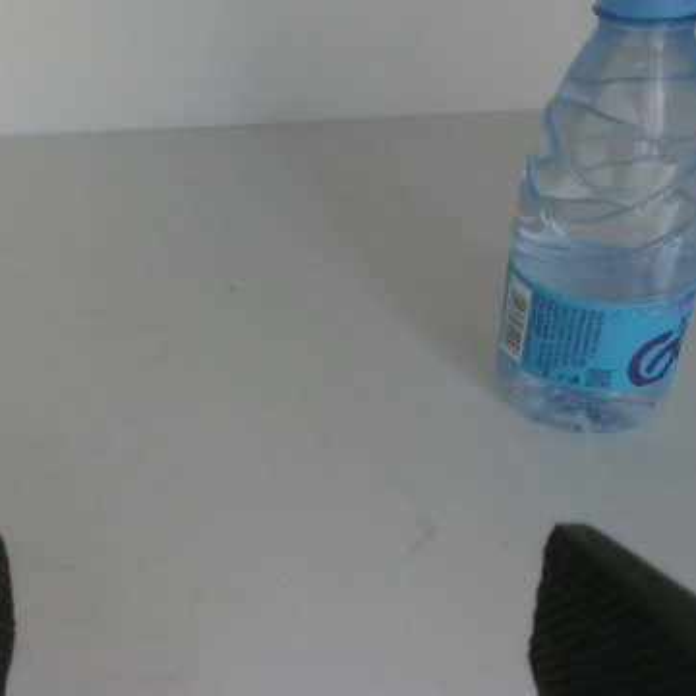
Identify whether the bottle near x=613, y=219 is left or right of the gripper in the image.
It's right for the bottle near x=613, y=219.
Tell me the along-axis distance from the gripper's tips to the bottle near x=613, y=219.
Around 7.2 inches to go.
